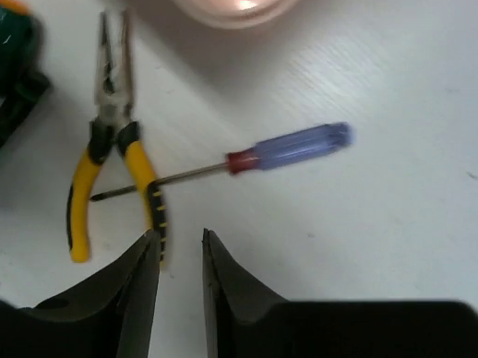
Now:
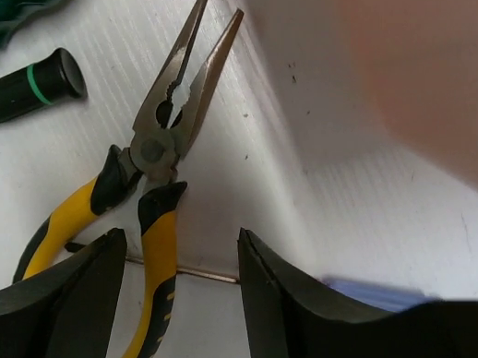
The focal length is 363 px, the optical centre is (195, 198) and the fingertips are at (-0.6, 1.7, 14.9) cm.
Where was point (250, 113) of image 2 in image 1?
[159, 65]
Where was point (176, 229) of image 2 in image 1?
[145, 152]
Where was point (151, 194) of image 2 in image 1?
[121, 135]
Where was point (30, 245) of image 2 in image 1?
[68, 204]
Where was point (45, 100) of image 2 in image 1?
[34, 99]
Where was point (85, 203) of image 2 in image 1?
[89, 162]
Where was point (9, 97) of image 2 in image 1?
[19, 111]
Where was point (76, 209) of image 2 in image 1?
[85, 169]
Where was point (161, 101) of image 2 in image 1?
[104, 80]
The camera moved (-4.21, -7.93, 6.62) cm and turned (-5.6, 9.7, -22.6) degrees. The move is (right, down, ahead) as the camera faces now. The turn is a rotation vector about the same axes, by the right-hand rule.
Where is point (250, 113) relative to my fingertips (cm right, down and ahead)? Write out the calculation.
In image 1: (159, 65)
Lens distortion: small
With the camera's turn undone = (159, 65) rotated by (5.6, -9.7, 22.6) degrees = (159, 5)
Parallax in y = 5 − 113 = -108 px
Pixels from centre = 5 − 198 = -193 px
Depth = (focal length × move down − pixels from centre × move ahead) ÷ parallax = (363 × (-7.93) − (-193) × 6.62) ÷ (-108) = (-2878.59 − (-1277.66)) ÷ (-108) = -1600.93 ÷ (-108) = 14.8 cm
Right of the camera = (x − centre x) × depth ÷ focal length = (250 − 195) × 14.8 ÷ 363 = 2.2 cm
Down from the camera = (y − centre y) × depth ÷ focal length = (113 − 198) × 14.8 ÷ 363 = -3.5 cm
From the fingertips = (right, down, depth) − fingertips = (2.2, -3.5, 14.8) − (-0.6, 1.7, 14.9) = (2.8, -5.2, -0.1) cm
If I closed now, would that point be between the fingertips? no
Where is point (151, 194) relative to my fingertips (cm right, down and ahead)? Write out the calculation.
In image 1: (121, 135)
Lens distortion: small
With the camera's turn undone = (121, 135) rotated by (5.6, -9.7, 22.6) degrees = (93, 57)
Parallax in y = 57 − 194 = -137 px
Pixels from centre = 57 − 198 = -141 px
Depth = (focal length × move down − pixels from centre × move ahead) ÷ parallax = (363 × (-7.93) − (-141) × 6.62) ÷ (-137) = (-2878.59 − (-933.42)) ÷ (-137) = -1945.17 ÷ (-137) = 14.2 cm
Right of the camera = (x − centre x) × depth ÷ focal length = (151 − 195) × 14.2 ÷ 363 = -1.7 cm
Down from the camera = (y − centre y) × depth ÷ focal length = (194 − 198) × 14.2 ÷ 363 = -0.2 cm
From the fingertips = (right, down, depth) − fingertips = (-1.7, -0.2, 14.2) − (-0.6, 1.7, 14.9) = (-1.1, -1.9, -0.7) cm
If I closed now, would that point be between the fingertips? maybe
